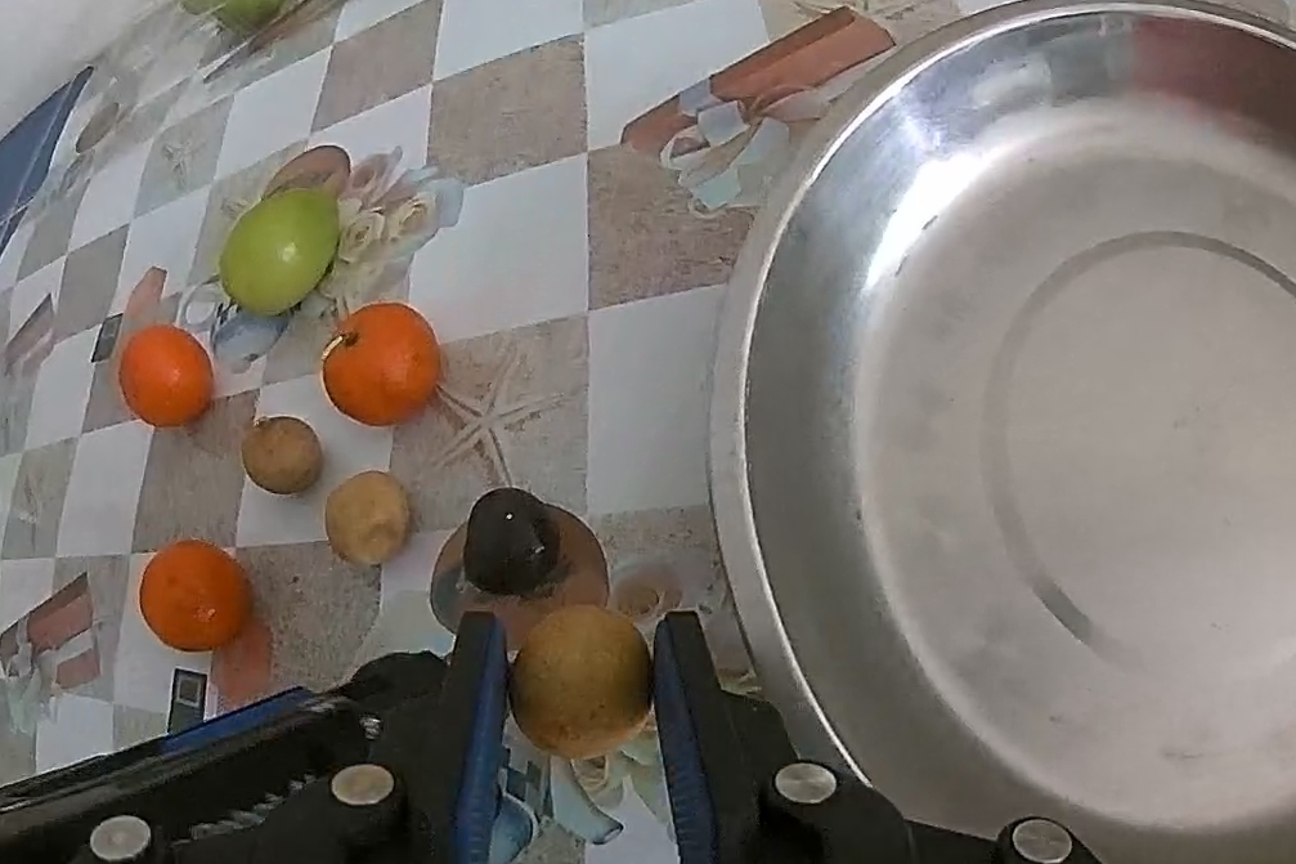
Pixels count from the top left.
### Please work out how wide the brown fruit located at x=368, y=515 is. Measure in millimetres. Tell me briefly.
Close to 26 millimeters.

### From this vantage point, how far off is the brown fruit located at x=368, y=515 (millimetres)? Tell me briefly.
213 millimeters, roughly.

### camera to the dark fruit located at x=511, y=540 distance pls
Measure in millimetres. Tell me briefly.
Roughly 193 millimeters.

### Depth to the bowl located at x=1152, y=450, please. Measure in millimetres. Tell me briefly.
About 150 millimeters from the camera.

